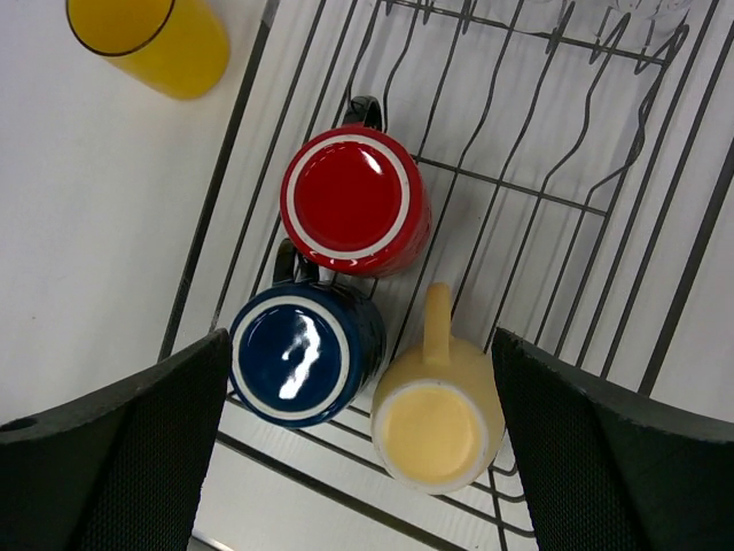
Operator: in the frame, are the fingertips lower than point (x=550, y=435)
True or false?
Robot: false
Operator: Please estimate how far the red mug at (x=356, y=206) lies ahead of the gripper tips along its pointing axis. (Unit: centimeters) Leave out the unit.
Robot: 10.9
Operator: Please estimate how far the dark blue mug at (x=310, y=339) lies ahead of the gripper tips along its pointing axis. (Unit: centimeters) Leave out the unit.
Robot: 5.5
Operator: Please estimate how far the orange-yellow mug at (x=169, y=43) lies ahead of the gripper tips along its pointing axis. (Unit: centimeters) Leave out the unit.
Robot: 25.1
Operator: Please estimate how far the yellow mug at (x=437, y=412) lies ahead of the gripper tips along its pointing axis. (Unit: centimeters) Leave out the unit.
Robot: 1.0
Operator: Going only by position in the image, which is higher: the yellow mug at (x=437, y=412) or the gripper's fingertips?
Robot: the gripper's fingertips
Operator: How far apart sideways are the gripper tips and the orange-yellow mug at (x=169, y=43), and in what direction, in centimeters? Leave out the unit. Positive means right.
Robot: -13.5
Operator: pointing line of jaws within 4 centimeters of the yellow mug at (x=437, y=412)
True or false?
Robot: false
